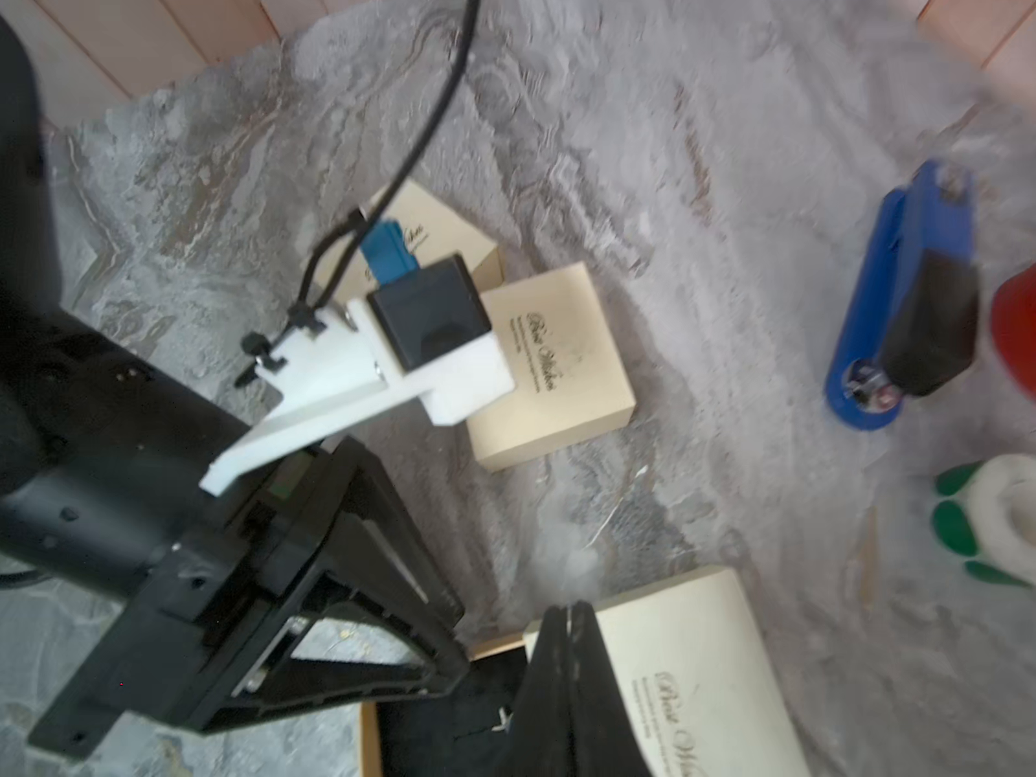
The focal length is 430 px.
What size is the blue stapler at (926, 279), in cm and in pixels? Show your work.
Real span ≈ 15.2 cm
Opposite edges: (881, 428), (961, 170)
Span in the image = √((961 − 881)² + (428 − 170)²) = 270 px
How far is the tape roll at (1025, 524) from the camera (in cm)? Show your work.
Real span ≈ 5.5 cm
Opposite edges: (1013, 581), (1026, 454)
Span in the image = √((1026 − 1013)² + (581 − 454)²) = 128 px
Depth = focal length × real span / span in the image = 430 × 5.5 / 128 = 18.5 cm
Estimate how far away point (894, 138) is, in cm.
30.9
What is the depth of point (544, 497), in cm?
22.9
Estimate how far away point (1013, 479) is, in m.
0.201
